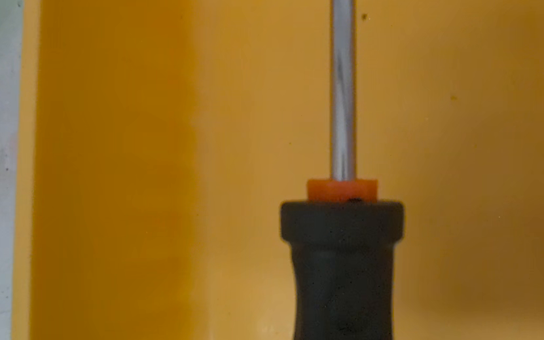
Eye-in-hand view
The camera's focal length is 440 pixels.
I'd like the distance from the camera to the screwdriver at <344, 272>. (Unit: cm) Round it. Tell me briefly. That's 8cm.
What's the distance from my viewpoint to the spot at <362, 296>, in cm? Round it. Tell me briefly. Close to 8cm.
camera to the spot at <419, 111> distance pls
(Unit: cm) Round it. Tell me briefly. Its depth is about 15cm.
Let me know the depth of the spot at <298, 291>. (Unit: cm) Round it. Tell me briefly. It's 8cm away.
